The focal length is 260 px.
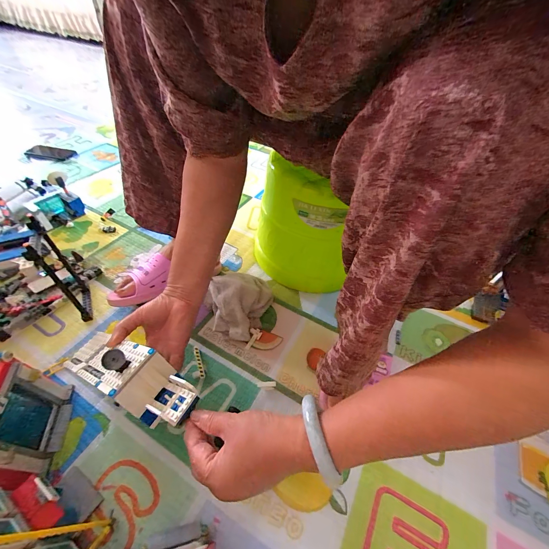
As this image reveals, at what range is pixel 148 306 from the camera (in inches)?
15.62

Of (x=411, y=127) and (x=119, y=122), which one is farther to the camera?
(x=119, y=122)

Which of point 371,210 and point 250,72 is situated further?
point 250,72

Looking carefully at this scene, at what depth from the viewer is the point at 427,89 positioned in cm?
13.0

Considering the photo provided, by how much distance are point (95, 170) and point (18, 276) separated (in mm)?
516

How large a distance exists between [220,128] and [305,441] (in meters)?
0.335

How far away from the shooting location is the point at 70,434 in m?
0.394

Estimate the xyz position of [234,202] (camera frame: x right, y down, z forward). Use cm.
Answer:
(-6.1, -10.9, 39.6)

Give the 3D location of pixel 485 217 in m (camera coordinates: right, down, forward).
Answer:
(0.124, -0.034, 0.152)

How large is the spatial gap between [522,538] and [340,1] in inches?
23.86

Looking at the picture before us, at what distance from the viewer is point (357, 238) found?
24.1 cm

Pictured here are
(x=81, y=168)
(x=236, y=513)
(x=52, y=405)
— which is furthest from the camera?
(x=81, y=168)

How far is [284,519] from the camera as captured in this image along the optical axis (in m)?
0.345

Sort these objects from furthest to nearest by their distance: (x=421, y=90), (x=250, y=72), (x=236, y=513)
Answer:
1. (x=236, y=513)
2. (x=250, y=72)
3. (x=421, y=90)

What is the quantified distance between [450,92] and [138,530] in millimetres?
525

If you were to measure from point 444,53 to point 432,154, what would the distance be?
4.5cm

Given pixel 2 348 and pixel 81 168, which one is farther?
pixel 81 168

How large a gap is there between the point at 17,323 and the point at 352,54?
2.189 feet

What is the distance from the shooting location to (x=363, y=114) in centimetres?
17.1

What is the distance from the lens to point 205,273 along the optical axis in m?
0.407

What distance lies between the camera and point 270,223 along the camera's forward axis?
560 mm

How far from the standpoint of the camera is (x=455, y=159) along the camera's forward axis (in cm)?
13.3

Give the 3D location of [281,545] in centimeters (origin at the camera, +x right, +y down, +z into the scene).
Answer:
(0.9, 34.4, 33.0)
